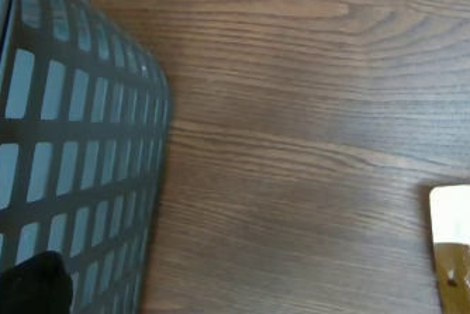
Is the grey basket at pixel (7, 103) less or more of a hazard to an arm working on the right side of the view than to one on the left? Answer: Less.
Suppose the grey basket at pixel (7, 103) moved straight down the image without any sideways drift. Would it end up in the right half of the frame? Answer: No.
